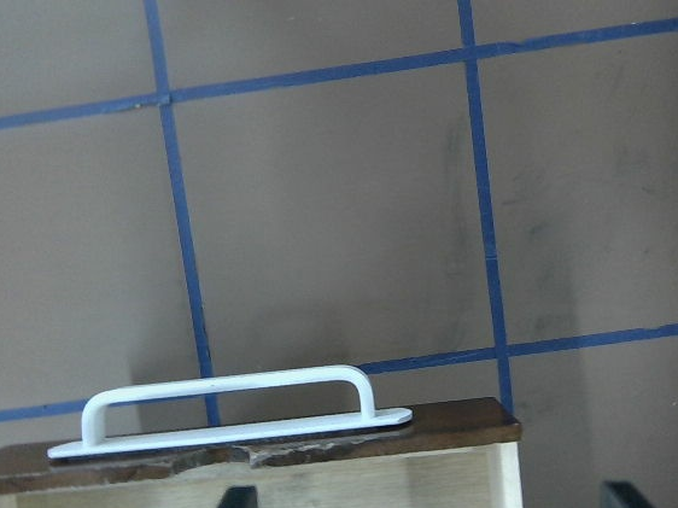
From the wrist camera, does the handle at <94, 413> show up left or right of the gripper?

left

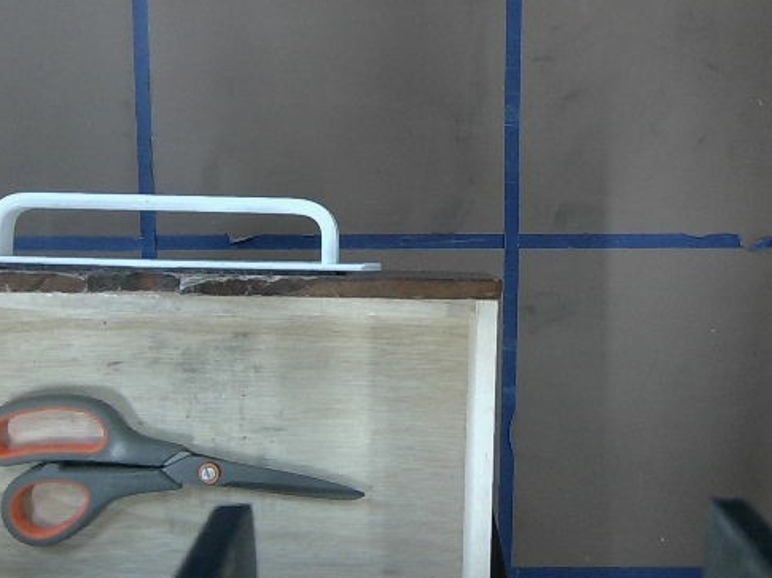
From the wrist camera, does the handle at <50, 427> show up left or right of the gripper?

left

